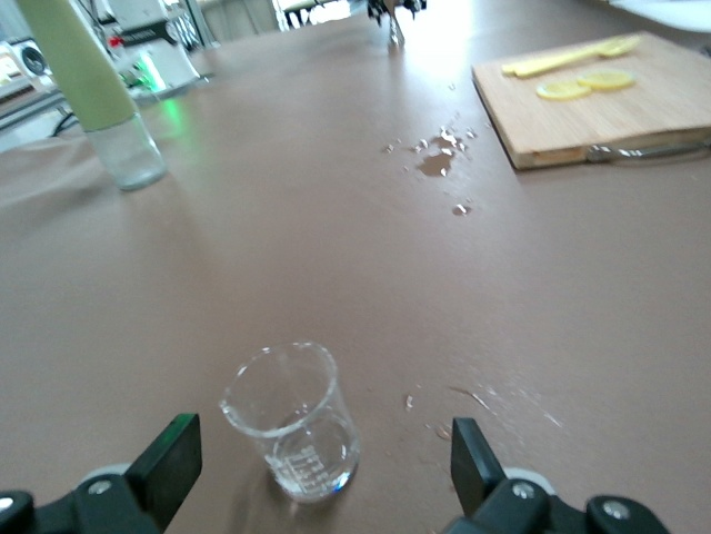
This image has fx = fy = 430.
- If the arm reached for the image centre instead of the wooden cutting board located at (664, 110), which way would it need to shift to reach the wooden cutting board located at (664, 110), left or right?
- Right
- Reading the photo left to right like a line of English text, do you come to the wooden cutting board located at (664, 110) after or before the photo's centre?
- After
